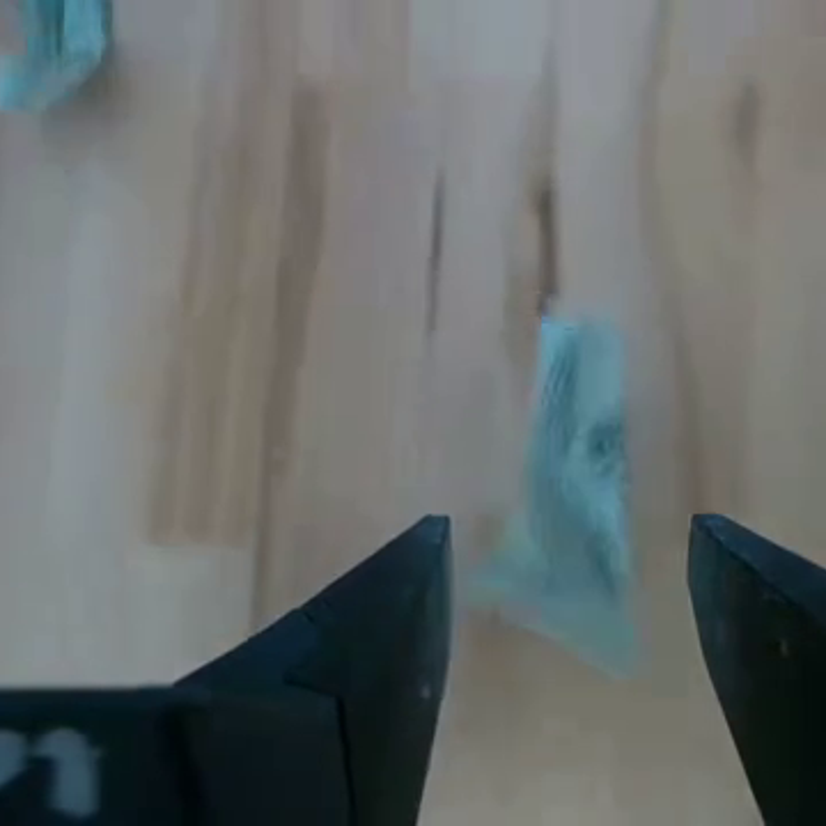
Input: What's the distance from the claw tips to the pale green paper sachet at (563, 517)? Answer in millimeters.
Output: About 12 mm.
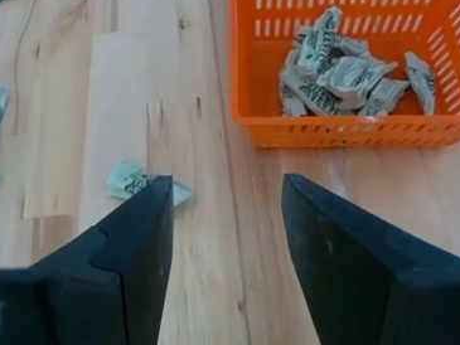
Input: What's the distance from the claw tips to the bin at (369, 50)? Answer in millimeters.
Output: About 231 mm.
